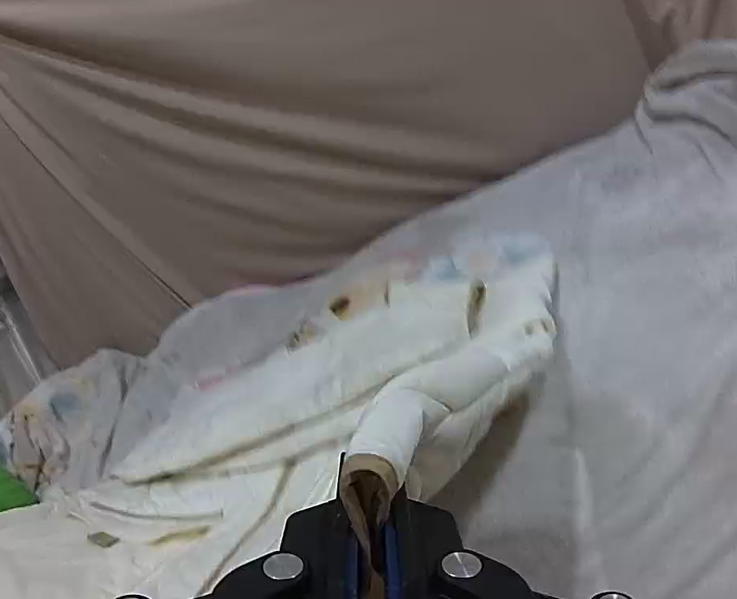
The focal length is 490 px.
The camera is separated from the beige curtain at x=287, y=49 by 69.8 cm.
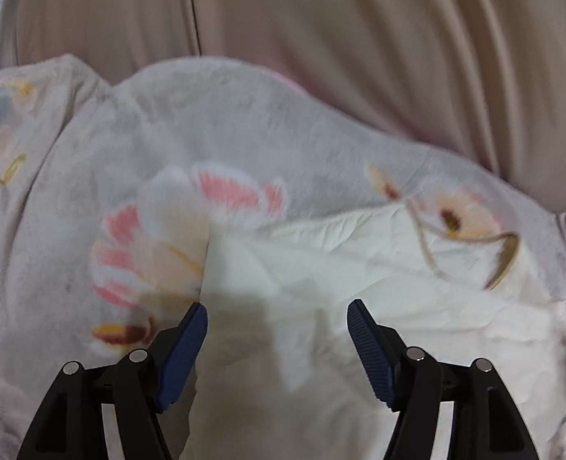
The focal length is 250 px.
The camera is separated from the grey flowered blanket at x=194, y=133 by 27.2 cm.
